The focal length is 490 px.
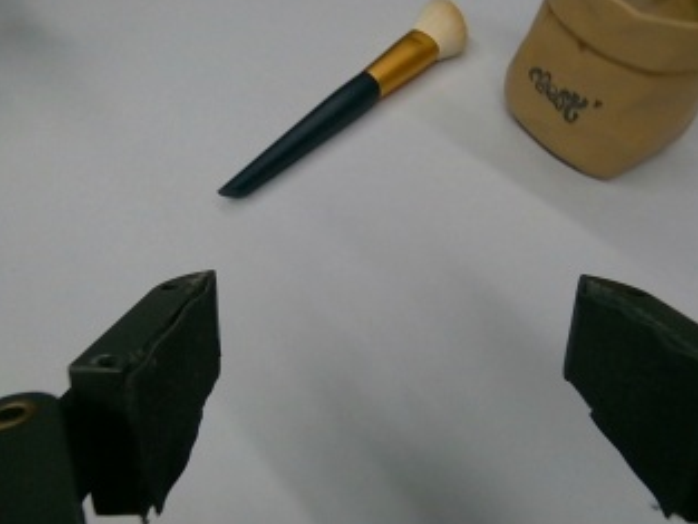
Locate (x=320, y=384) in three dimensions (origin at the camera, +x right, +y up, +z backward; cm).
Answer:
(-1.1, -4.5, -17.8)

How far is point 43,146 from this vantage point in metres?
0.260

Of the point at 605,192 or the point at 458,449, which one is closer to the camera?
the point at 458,449

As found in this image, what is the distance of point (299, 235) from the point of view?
0.216 metres

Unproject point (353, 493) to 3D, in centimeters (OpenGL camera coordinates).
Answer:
(0.1, -7.6, -15.7)

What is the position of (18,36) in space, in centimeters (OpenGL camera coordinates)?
(-22.1, 15.1, -32.0)

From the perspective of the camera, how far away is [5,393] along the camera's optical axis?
18.5 centimetres

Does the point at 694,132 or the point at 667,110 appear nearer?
the point at 667,110

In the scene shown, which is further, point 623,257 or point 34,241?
point 34,241

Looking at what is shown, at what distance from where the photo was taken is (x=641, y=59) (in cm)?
17.6

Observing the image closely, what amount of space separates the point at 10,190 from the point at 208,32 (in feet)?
0.499

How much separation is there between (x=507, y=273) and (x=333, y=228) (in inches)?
3.01

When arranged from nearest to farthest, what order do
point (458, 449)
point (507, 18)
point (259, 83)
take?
point (458, 449)
point (259, 83)
point (507, 18)

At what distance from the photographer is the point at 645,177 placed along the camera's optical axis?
0.733 feet

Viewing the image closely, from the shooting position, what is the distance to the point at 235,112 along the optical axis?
26.3cm

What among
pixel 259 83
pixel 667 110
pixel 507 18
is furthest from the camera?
pixel 507 18

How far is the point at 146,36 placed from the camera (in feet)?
1.018

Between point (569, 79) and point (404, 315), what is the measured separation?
120mm

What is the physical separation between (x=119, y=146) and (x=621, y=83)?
238 millimetres

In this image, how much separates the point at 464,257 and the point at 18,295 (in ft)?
0.634

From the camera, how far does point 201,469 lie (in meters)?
0.165

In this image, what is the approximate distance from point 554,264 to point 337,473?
4.68 inches

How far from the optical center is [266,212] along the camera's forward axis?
224 mm
